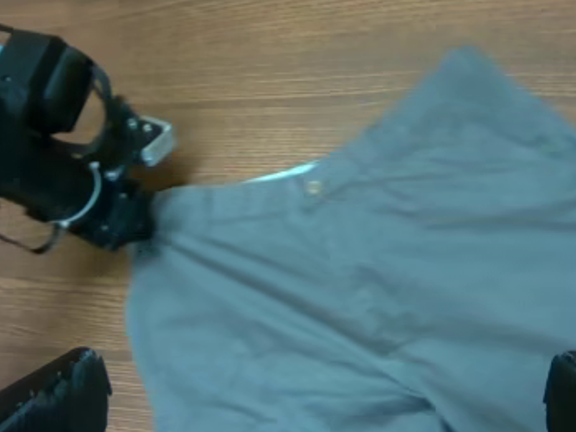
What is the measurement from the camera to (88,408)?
9.3 cm

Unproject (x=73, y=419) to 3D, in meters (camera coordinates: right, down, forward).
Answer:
(-0.033, 0.032, 0.088)

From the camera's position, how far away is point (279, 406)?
517mm

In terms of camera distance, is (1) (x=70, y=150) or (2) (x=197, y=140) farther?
(2) (x=197, y=140)

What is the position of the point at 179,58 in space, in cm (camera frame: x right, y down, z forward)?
(-13.3, -19.5, 65.8)

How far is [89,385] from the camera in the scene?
0.094 meters

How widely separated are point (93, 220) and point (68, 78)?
0.126 metres

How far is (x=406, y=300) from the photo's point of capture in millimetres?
517

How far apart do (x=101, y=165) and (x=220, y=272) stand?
164mm

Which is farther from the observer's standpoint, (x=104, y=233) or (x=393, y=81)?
(x=393, y=81)

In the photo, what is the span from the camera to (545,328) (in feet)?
1.578

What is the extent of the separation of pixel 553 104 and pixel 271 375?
400 millimetres

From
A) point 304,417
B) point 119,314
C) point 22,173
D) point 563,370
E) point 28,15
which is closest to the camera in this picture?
point 563,370

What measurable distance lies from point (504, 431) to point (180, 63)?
1.735 feet

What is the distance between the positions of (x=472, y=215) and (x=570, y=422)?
462mm

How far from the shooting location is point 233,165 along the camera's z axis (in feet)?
1.968

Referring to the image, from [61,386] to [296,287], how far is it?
466 millimetres

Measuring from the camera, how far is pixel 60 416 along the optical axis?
3.29 inches

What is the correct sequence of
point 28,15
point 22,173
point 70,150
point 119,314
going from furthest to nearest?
point 28,15 → point 119,314 → point 70,150 → point 22,173

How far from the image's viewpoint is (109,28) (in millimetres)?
696

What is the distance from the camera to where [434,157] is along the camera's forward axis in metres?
0.551

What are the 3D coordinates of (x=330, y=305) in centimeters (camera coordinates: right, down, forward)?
(4.3, 8.8, 53.3)
